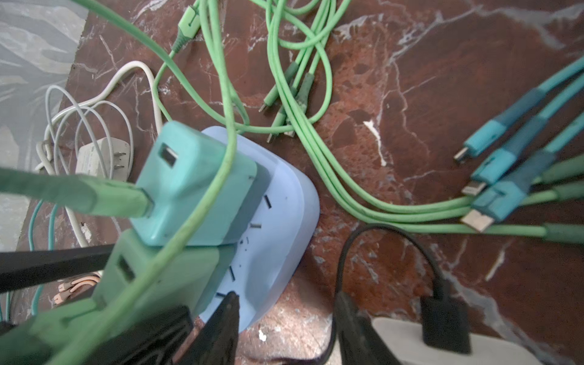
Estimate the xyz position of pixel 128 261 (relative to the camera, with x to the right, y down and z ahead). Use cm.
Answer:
(-5.7, 2.7, 7.6)

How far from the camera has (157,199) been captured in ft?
0.23

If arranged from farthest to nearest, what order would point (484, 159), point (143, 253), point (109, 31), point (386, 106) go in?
point (109, 31) → point (386, 106) → point (484, 159) → point (143, 253)

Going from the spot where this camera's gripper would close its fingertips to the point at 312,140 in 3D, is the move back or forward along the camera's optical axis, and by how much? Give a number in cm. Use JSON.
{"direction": "forward", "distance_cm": 2.8}

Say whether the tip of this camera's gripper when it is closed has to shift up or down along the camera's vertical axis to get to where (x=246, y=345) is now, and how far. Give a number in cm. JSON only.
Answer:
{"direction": "down", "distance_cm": 5.0}

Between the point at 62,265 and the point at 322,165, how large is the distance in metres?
0.13

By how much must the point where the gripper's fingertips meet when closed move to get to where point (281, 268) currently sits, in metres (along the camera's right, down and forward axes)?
(0.000, -0.012, 0.007)

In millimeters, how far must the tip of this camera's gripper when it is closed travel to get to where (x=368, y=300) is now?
48

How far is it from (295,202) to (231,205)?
0.03 metres

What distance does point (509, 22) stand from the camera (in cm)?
9.6

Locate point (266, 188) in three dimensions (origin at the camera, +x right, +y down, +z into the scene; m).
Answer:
(-0.009, 0.003, 0.108)

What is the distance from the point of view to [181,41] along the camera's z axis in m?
0.20

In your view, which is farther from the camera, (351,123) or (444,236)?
(351,123)

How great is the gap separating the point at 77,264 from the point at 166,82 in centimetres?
18.9

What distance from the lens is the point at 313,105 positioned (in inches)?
5.39

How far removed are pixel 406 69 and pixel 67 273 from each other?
18.7 centimetres

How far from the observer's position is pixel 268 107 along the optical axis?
0.501 feet

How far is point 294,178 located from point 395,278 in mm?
69

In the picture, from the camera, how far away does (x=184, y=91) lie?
20.2cm

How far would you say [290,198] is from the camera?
10.2 cm

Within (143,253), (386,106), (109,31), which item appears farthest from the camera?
(109,31)

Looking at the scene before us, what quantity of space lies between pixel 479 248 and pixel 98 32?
50.2 cm

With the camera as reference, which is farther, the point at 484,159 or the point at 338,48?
the point at 338,48

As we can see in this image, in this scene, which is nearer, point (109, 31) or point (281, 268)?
point (281, 268)

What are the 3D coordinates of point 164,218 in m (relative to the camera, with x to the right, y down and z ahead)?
(-0.041, 0.011, 0.070)

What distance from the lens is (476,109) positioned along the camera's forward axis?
0.10 meters

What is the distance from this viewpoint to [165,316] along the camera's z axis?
0.08 meters
